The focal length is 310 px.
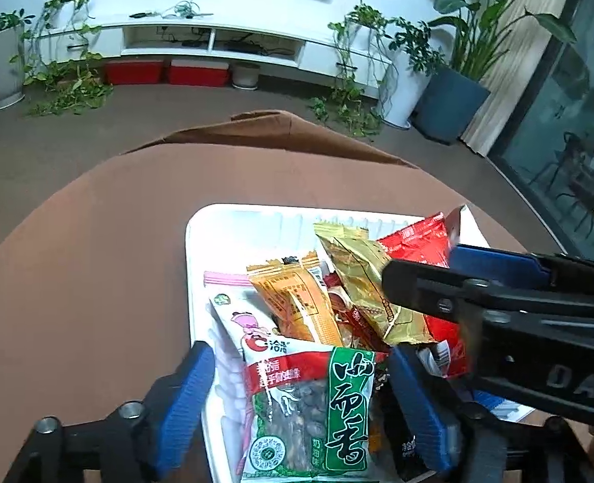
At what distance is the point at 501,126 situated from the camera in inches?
90.82

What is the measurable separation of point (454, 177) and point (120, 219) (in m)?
2.181

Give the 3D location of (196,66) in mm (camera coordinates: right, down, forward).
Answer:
(-659, -1162, 1781)

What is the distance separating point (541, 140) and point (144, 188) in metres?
3.298

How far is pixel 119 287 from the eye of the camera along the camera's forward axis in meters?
0.201

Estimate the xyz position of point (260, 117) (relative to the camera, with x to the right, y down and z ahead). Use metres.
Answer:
(-0.047, -0.163, 0.389)

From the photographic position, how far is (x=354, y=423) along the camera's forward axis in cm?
12.9

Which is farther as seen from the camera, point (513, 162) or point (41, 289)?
point (513, 162)

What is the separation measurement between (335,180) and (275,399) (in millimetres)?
288

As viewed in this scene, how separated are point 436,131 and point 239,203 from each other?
2475 millimetres

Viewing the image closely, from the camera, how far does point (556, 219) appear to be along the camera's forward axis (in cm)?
222.1

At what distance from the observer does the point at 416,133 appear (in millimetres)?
2362

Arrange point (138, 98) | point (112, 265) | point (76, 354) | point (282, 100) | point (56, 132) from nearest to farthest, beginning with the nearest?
1. point (76, 354)
2. point (112, 265)
3. point (56, 132)
4. point (138, 98)
5. point (282, 100)

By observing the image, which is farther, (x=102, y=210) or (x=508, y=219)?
(x=508, y=219)

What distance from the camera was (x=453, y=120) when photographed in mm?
2190

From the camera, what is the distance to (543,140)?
2.230m

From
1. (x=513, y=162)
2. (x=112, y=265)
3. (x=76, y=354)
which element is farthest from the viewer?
(x=513, y=162)

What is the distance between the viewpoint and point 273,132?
15.52 inches

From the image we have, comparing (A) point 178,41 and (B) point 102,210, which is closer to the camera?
(B) point 102,210

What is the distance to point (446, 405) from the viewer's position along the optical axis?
0.237ft

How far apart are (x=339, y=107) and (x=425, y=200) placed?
188.1 cm

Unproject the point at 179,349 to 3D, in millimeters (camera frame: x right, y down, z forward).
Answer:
(-75, 67, 182)

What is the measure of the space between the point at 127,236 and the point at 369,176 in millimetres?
303
